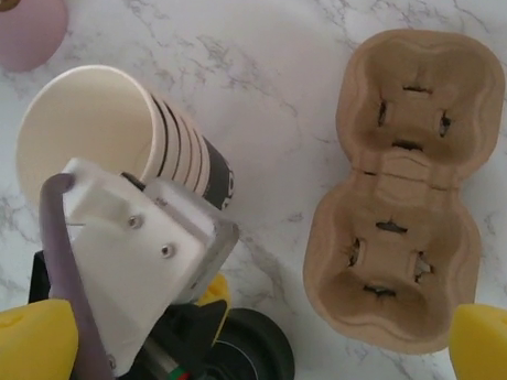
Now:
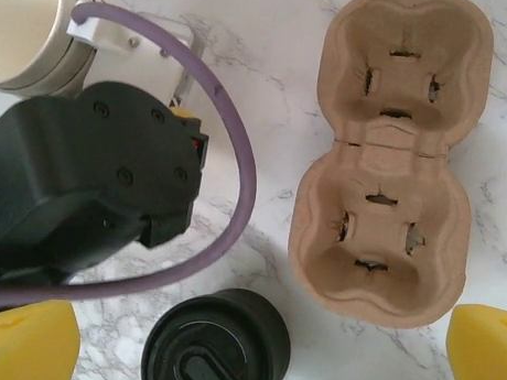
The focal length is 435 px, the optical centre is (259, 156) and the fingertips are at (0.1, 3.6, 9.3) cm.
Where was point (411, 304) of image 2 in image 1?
[421, 331]
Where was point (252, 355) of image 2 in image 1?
[265, 377]
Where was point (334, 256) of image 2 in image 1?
[345, 280]
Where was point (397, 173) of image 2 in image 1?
[411, 203]
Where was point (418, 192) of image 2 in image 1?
[428, 222]
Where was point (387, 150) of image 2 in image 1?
[402, 181]
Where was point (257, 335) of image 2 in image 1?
[270, 357]
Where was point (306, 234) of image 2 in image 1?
[322, 258]
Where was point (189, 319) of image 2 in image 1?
[205, 339]
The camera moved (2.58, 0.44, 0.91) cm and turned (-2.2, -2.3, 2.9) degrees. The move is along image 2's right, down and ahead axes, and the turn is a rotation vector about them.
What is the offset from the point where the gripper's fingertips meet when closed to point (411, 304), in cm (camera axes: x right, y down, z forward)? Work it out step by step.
Same point in image 1: (421, 331)
Lens distortion: small
With the camera's turn undone = (421, 331) rotated by (2.2, 2.3, -2.9) degrees = (447, 306)
Disparity in x = 447 - 411 = 36 px
Pixels from centre = 447 - 259 = 188 px
Depth = (focal length * move right - pixels from centre * move ahead) / disparity = (435 * 2.58 - 188 * 0.91) / 36 = (1122.3 - 171.08) / 36 = 951.22 / 36 = 26.4 cm
Right of the camera = (x - centre x) * depth / focal length = (411 - 259) * 26.4 / 435 = 9.2 cm
Down from the camera = (y - centre y) * depth / focal length = (304 - 156) * 26.4 / 435 = 9.0 cm
From the fingertips = (right, down, depth) - fingertips = (9.2, 9.0, 26.4) - (0.1, 3.6, 9.3) = (9.1, 5.4, 17.1) cm
If I closed now, would that point be between the fingertips? no
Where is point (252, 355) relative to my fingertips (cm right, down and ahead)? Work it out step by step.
Same point in image 1: (265, 377)
Lens distortion: small
With the camera's turn undone = (265, 377) rotated by (2.2, 2.3, -2.9) degrees = (293, 356)
Disparity in x = 293 - 252 = 41 px
Pixels from centre = 293 - 259 = 34 px
Depth = (focal length * move right - pixels from centre * move ahead) / disparity = (435 * 2.58 - 34 * 0.91) / 41 = (1122.3 - 30.94) / 41 = 1091.36 / 41 = 26.6 cm
Right of the camera = (x - centre x) * depth / focal length = (252 - 259) * 26.6 / 435 = -0.4 cm
Down from the camera = (y - centre y) * depth / focal length = (355 - 156) * 26.6 / 435 = 12.2 cm
From the fingertips = (right, down, depth) - fingertips = (-0.4, 12.2, 26.6) - (0.1, 3.6, 9.3) = (-0.5, 8.6, 17.3) cm
If I closed now, would that point be between the fingertips? no
